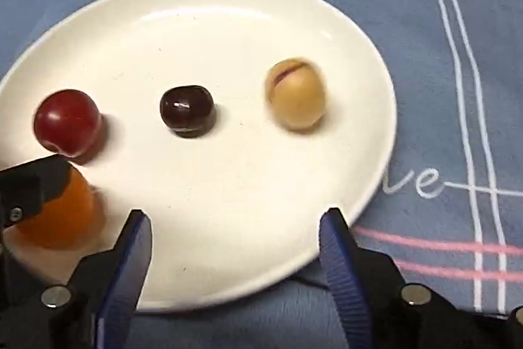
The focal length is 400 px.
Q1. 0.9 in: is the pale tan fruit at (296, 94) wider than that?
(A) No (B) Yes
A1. B

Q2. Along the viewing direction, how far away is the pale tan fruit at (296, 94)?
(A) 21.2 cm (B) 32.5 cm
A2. A

